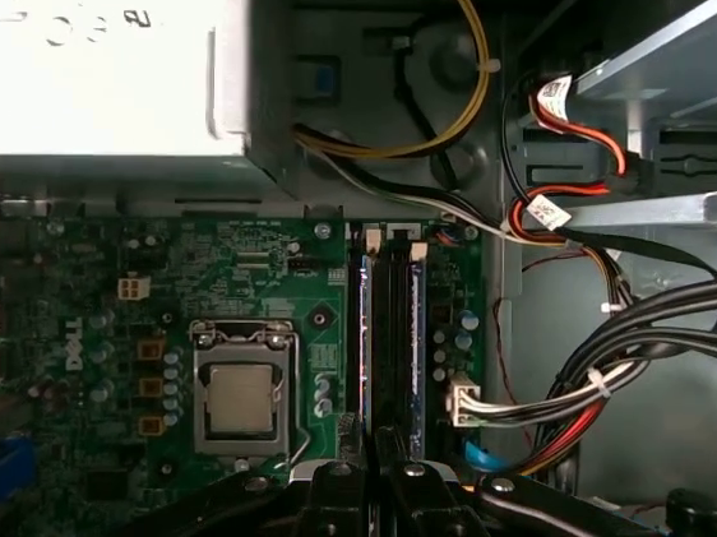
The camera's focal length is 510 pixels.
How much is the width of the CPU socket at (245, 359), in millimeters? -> 47
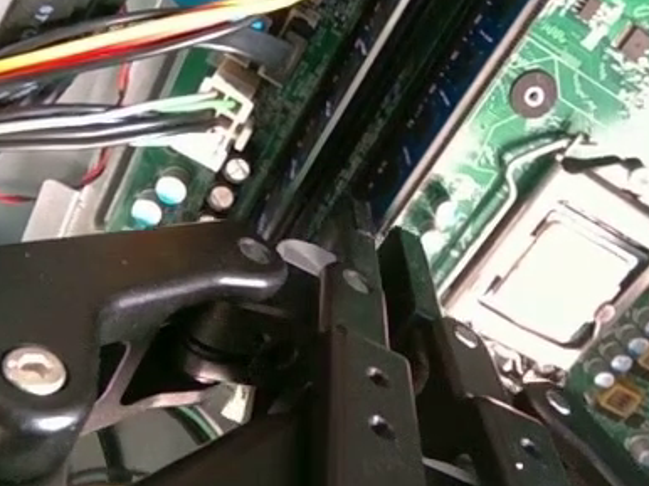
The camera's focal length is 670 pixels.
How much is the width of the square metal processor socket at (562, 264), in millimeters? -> 54
